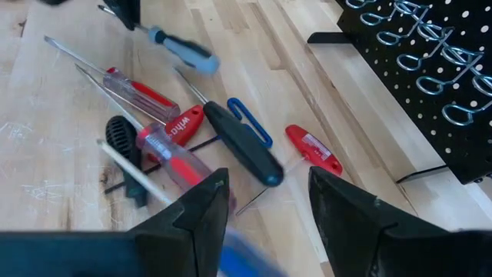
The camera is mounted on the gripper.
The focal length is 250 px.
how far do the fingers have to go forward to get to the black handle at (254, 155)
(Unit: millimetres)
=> The black handle at (254, 155) is 113 millimetres ahead.
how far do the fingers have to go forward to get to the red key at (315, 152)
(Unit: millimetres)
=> The red key at (315, 152) is 152 millimetres ahead.
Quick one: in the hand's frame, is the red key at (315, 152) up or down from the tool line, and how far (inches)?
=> In gripper coordinates, the vertical correction needed to align with the red key at (315, 152) is 2.2 inches down.
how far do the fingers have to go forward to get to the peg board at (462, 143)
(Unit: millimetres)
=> The peg board at (462, 143) is 154 millimetres ahead.
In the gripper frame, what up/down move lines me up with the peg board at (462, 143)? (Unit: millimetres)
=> The TCP, moving up or down in the tool frame to center on the peg board at (462, 143), needs to go 45 millimetres down.
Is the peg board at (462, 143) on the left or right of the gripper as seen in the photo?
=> From what I can see, right.
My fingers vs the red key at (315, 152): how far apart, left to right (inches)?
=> 2.6 inches right, roughly.
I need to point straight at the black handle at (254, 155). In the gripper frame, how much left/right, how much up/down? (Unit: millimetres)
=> It's 2 millimetres left and 40 millimetres down in the gripper's frame.
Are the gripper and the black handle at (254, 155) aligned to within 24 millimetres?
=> no
